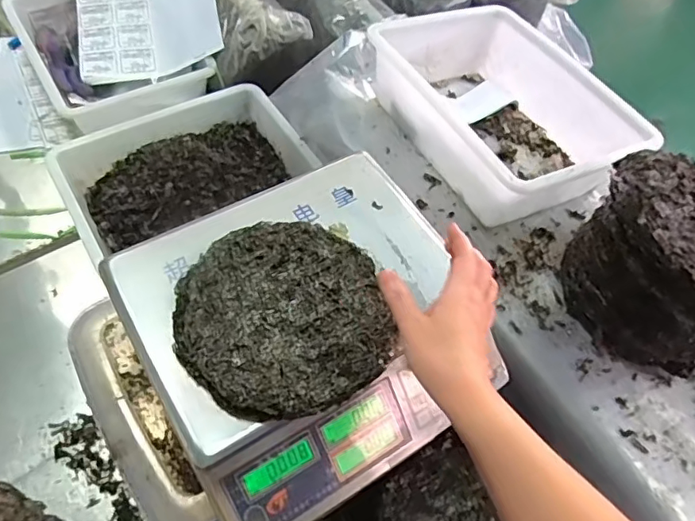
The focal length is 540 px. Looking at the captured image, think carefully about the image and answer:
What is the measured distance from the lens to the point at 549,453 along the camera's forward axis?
38.8cm

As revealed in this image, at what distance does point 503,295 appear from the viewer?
2.250 feet

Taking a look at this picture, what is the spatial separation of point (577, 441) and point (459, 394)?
1.013 ft

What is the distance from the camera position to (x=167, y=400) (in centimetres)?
47.1

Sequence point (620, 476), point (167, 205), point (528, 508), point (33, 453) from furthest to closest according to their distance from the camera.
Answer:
point (167, 205), point (33, 453), point (620, 476), point (528, 508)

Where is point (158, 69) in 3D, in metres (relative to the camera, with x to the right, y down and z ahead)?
(-0.353, -0.356, 0.989)

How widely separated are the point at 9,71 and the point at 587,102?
106.0 cm

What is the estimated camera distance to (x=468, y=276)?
0.450 metres

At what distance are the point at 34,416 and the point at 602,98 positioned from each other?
908 mm

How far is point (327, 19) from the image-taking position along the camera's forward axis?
1051mm

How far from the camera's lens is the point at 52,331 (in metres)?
0.761

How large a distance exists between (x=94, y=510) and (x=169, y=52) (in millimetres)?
782

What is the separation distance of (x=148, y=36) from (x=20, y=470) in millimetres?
791

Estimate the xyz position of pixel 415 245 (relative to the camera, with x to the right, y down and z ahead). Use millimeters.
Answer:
(73, -16, 579)

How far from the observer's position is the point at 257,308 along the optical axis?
497 mm

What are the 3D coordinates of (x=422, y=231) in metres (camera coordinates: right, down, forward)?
(0.082, -0.032, 0.593)

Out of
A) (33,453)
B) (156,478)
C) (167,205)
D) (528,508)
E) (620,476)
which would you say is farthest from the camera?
(167,205)

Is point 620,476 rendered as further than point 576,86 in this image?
No

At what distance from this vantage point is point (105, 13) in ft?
3.414

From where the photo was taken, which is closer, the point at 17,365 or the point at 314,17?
the point at 17,365

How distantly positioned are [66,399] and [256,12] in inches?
27.58

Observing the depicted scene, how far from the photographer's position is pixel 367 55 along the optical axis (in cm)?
92.0

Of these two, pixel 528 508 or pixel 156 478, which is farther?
pixel 156 478
